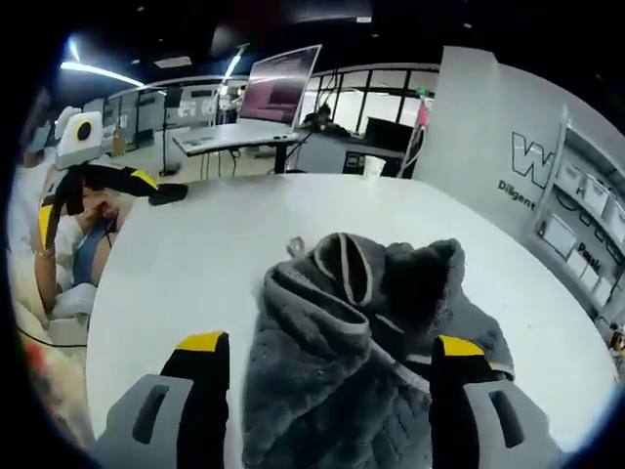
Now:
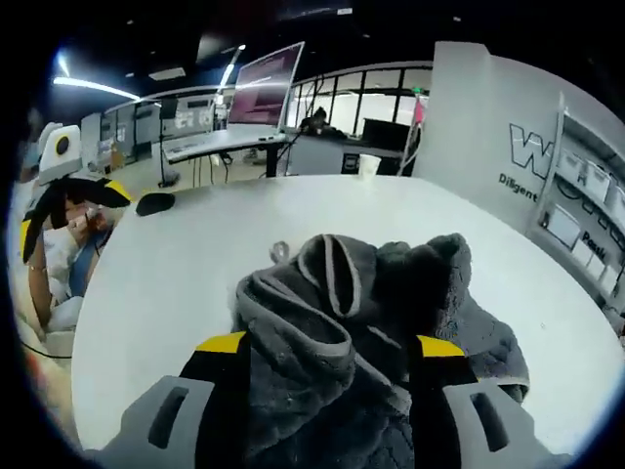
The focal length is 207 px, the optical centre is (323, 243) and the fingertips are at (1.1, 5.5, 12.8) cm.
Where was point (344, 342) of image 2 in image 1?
[364, 323]
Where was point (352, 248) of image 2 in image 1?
[364, 246]
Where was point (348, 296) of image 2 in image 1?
[361, 287]
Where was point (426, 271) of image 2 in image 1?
[427, 269]
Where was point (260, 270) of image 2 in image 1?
[283, 262]
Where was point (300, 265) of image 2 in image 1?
[316, 259]
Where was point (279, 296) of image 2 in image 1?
[304, 285]
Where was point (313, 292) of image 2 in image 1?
[330, 284]
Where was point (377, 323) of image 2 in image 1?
[384, 312]
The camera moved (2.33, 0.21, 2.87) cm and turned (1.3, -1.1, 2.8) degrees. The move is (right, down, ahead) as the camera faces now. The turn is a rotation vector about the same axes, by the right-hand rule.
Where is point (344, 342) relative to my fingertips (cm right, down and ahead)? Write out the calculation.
Match in image 1: (364, 323)
Lens distortion: small
Corrected for the turn = (364, 323) rotated by (-1.3, 1.1, -2.8) degrees = (373, 327)
Shift in x = 373 - 344 = 29 px
Pixels from centre = 373 - 323 = 50 px
Depth = (focal length * move right - pixels from centre * move ahead) / shift = (207 * 2.33 - 50 * 2.87) / 29 = (482.31 - 143.5) / 29 = 338.81 / 29 = 11.7 cm
Right of the camera: about 1.3 cm
Down from the camera: about 6.1 cm
From the fingertips = (right, down, depth) - fingertips = (1.3, 6.1, 11.7) - (1.1, 5.5, 12.8) = (0.2, 0.6, -1.1) cm
Would closing now pinch that exact spot? yes
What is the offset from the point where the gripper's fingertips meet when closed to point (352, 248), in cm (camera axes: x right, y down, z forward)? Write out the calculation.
Match in image 1: (364, 246)
Lens distortion: too large to triangulate
Depth by eye: about 20.3 cm
Right of the camera = (x - centre x) * depth / focal length = (352 - 323) * 20.3 / 207 = 2.8 cm
Down from the camera = (y - centre y) * depth / focal length = (248 - 243) * 20.3 / 207 = 0.5 cm
From the fingertips = (right, down, depth) - fingertips = (2.8, 0.5, 20.3) - (1.1, 5.5, 12.8) = (1.7, -5.0, 7.5) cm
Would closing now pinch that exact spot? no
